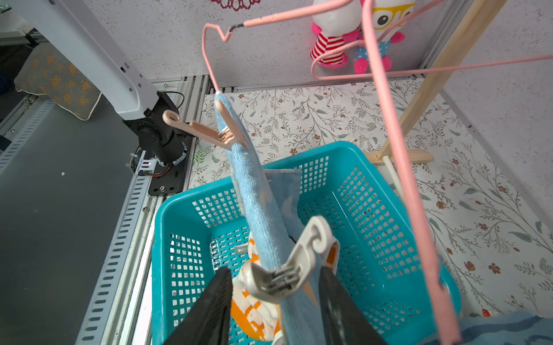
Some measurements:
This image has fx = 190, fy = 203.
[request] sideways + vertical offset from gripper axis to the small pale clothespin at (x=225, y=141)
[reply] 0.044 meters to the left, then 0.032 meters up
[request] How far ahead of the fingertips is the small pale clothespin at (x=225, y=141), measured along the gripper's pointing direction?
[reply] Around 0.098 meters
